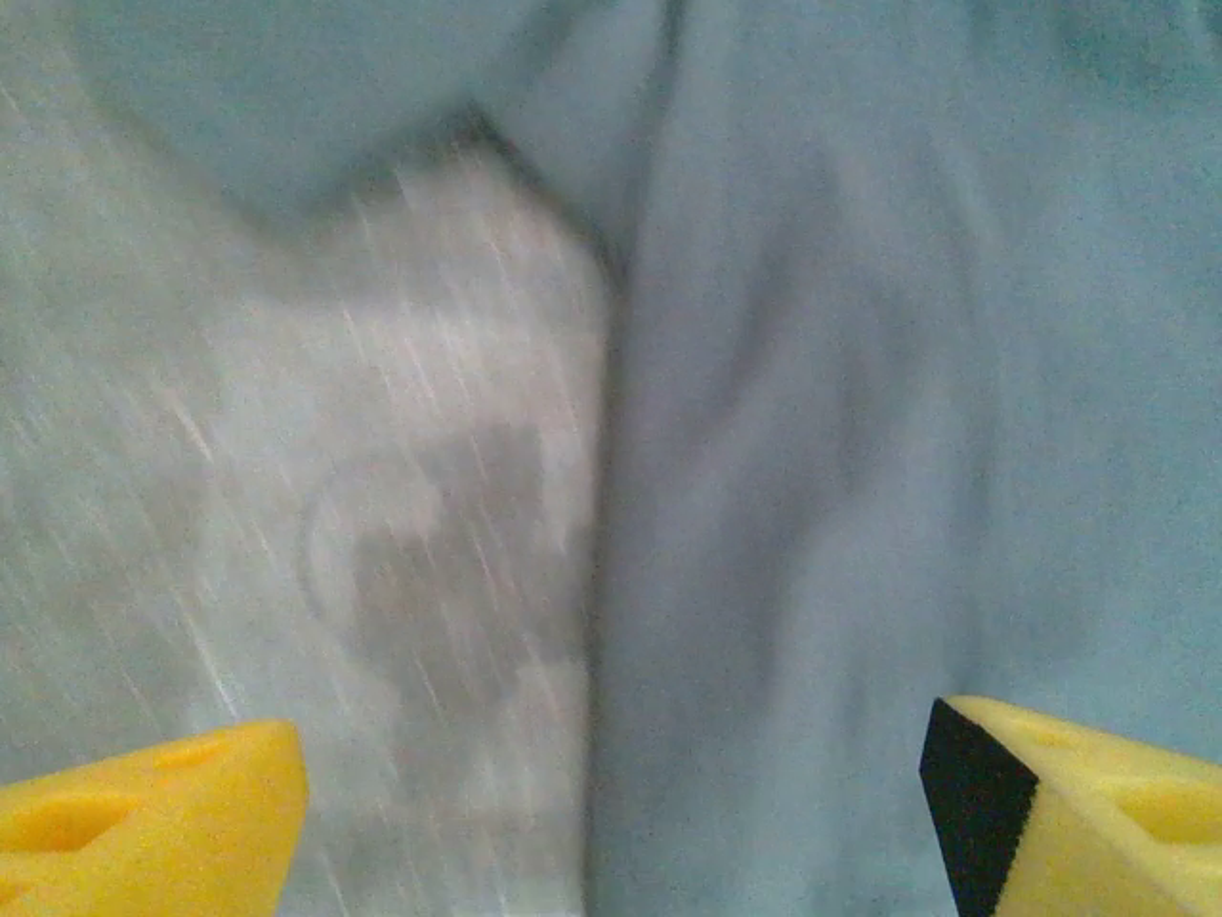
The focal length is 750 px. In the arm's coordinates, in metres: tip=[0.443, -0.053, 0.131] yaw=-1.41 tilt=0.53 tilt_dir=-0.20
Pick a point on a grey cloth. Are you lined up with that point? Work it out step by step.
Grey cloth: at (913, 234)
Spot straight below the gripper: (532, 607)
Offset right in the image ≈ 0.112 m
Offset up in the image ≈ 0.105 m
Image right, in the arm's axes = (cos(yaw), sin(yaw)) = (cos(-1.41), sin(-1.41)) = (0.160, -0.987)
Image up, in the arm's axes = (-sin(yaw), cos(yaw)) = (0.987, 0.160)
Move = offset right * image right + offset up * image up = 0.112 * (0.160, -0.987) + 0.105 * (0.987, 0.160) = (0.122, -0.094) m
Goal = tip + move = (0.443, -0.053) + (0.122, -0.094) = (0.565, -0.147) m
Length of the move = sqrt(0.122^2 + (-0.094)^2) = 0.154 m
Lined up (within 0.02 m)? 0.154 >= 0.02, so no
